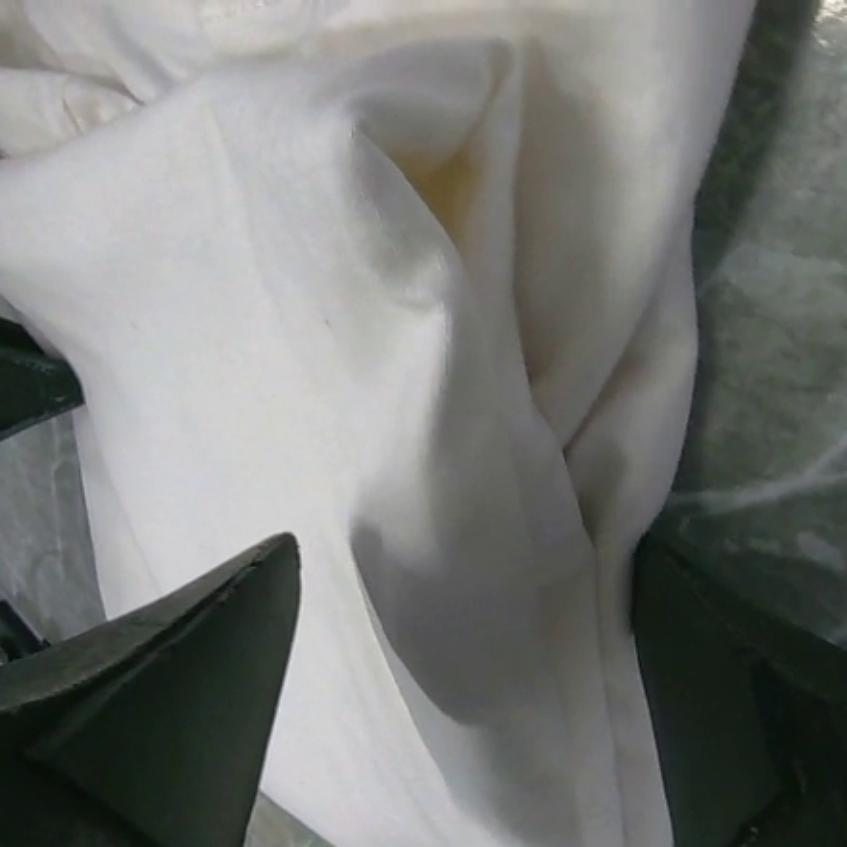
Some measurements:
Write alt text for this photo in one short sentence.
A rumpled white cloth lies on a green marbled surface, with dark gripper fingers at the edges.
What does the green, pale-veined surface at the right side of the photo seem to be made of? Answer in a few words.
Marble or a marble-look material
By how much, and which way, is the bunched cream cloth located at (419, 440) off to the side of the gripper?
0.5 centimetres to the left
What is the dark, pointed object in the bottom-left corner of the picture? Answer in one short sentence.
It appears to be one of the gripper's fingers.
